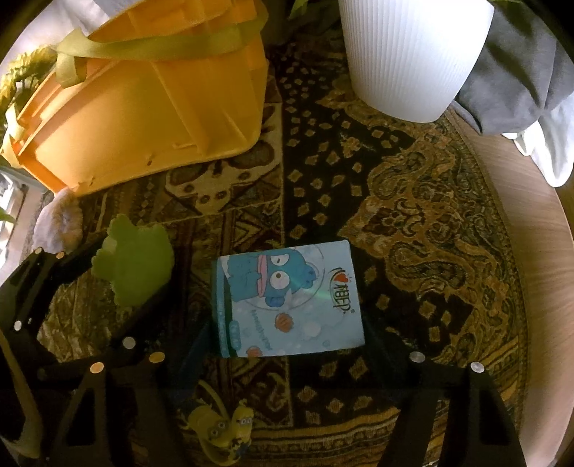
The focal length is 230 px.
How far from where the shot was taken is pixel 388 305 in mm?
118

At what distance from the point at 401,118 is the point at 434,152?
0.160 ft

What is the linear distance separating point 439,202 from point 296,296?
127mm

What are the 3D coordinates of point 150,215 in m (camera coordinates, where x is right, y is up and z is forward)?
(-0.113, 0.017, 0.165)

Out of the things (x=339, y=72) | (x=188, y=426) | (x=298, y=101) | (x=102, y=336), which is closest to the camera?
(x=188, y=426)

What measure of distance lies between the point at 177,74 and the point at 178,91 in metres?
0.012

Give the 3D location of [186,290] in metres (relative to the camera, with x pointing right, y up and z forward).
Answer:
(-0.065, -0.036, 0.135)

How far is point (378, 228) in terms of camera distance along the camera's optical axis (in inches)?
5.44

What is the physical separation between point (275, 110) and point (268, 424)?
0.248 m

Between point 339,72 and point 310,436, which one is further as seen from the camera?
point 339,72

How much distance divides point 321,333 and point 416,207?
0.360 ft

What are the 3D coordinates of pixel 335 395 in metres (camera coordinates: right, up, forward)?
(0.027, -0.088, 0.100)

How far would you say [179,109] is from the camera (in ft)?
0.388

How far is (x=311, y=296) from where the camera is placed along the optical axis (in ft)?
0.328

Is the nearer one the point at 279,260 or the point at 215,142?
the point at 279,260

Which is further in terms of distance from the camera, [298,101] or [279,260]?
[298,101]

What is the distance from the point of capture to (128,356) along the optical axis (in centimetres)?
6.8

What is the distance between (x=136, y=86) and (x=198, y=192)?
97 mm

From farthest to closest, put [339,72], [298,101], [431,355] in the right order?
[339,72] > [298,101] > [431,355]

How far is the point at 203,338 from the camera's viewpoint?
8.8 cm

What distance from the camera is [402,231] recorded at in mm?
136

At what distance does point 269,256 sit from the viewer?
4.39 inches

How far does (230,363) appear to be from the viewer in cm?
11.4
